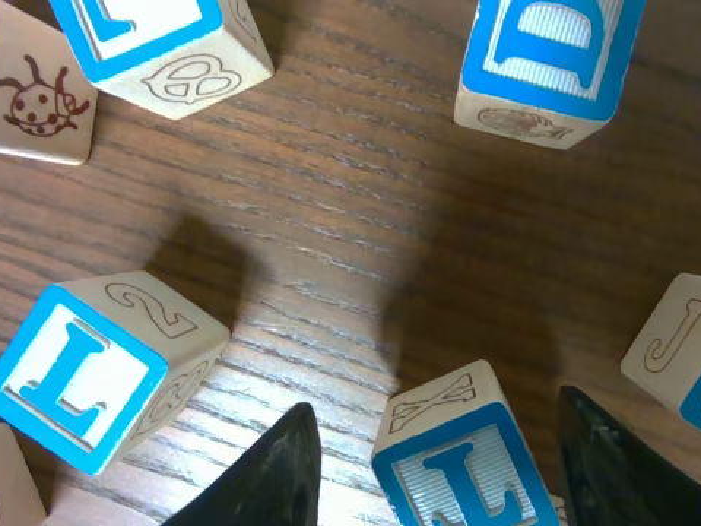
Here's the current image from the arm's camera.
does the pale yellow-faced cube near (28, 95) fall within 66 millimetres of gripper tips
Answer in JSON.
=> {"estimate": false}
